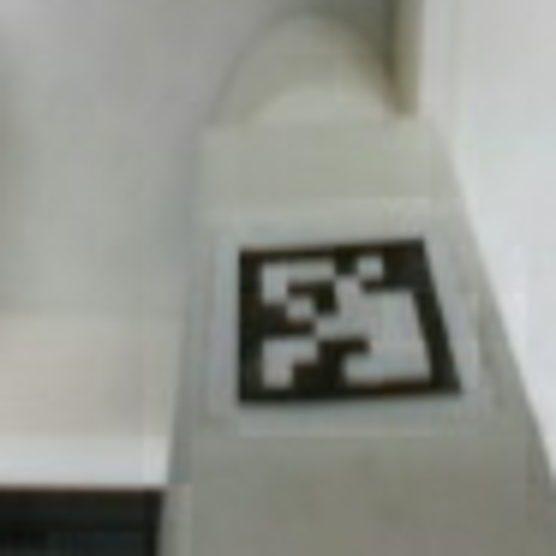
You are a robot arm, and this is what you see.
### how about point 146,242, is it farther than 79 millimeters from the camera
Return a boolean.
True

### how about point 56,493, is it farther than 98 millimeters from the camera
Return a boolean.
True

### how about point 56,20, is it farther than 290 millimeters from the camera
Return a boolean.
False

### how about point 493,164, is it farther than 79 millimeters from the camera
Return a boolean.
True

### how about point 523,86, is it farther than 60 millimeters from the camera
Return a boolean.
True

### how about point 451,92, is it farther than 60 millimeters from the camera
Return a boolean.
True

